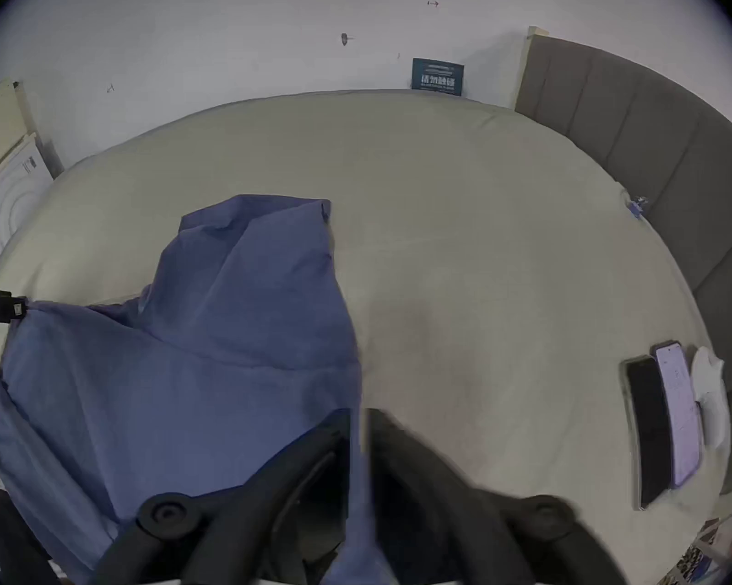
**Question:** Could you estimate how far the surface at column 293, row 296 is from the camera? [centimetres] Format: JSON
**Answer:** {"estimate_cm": 19.7}

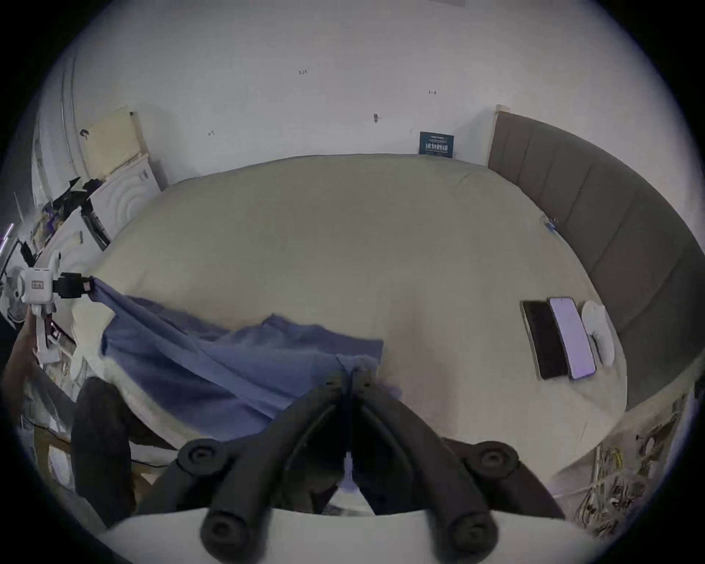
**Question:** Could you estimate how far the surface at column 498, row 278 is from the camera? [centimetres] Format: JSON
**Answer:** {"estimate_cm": 32.1}

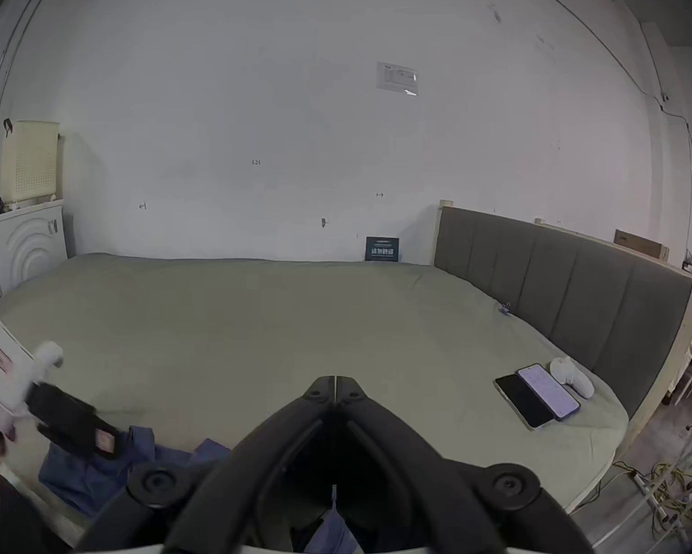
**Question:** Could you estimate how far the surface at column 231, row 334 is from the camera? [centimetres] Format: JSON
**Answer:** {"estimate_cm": 55.6}

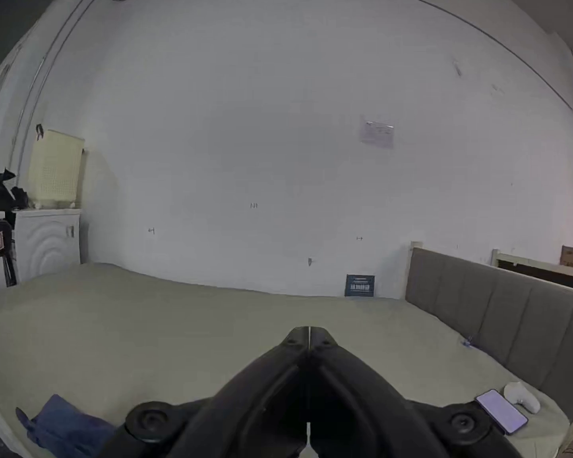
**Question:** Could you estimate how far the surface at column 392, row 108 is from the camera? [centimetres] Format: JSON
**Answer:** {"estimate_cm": 119.4}

